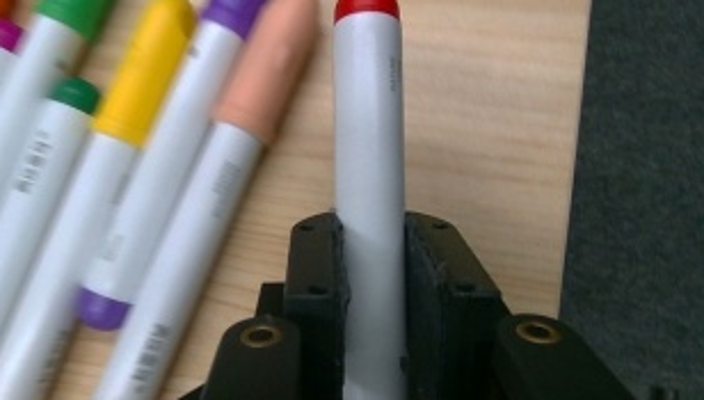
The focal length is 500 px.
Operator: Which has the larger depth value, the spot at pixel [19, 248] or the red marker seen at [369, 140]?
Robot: The spot at pixel [19, 248]
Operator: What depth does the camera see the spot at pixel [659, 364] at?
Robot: Roughly 75.0 cm
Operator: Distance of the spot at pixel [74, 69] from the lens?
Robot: Roughly 15.7 cm
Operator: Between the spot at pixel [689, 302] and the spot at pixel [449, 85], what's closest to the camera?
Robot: The spot at pixel [449, 85]
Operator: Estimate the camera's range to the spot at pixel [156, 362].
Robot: Roughly 12.4 cm
